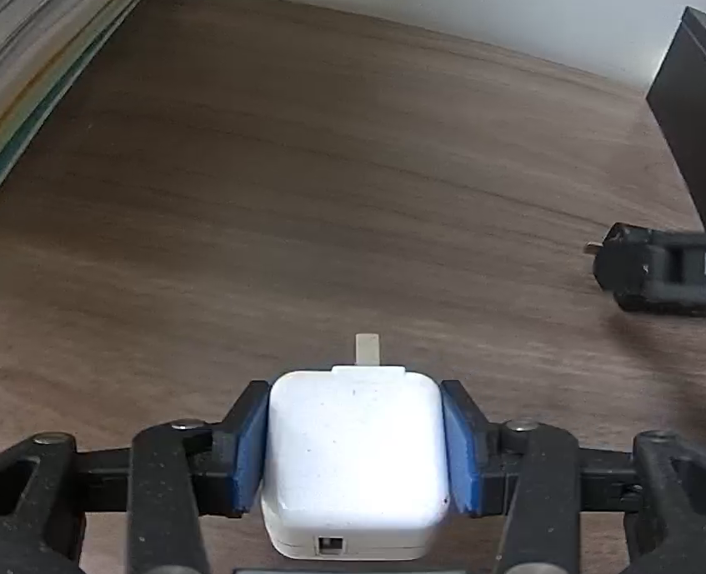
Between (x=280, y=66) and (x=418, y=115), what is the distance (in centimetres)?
8.2

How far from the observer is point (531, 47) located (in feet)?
1.32

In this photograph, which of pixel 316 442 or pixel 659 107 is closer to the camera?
pixel 316 442

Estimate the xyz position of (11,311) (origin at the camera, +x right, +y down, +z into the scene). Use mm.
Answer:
(-120, 10, 196)

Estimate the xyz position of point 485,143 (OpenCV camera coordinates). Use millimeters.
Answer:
(69, -74, 310)

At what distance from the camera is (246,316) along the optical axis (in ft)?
0.70

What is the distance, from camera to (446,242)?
25.5cm

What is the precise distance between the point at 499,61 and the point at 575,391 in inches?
9.75

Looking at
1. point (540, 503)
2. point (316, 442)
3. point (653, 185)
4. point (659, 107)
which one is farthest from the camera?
point (659, 107)

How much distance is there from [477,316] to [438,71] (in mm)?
184

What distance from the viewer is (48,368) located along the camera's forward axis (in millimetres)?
185

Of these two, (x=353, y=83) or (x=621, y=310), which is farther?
(x=353, y=83)

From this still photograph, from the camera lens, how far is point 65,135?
260 millimetres

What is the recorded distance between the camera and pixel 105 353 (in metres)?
0.19

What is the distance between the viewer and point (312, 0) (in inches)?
15.62

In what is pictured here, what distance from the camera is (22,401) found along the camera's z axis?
17.5 cm

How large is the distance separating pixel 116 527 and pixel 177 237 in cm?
11.5

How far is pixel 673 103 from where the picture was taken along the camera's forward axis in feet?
1.14

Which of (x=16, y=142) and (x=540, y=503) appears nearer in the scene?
(x=540, y=503)

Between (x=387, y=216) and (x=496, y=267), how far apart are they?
0.05 metres

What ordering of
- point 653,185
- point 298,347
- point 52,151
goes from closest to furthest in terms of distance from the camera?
1. point 298,347
2. point 52,151
3. point 653,185

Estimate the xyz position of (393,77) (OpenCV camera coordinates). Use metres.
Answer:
(0.023, -0.119, 0.339)
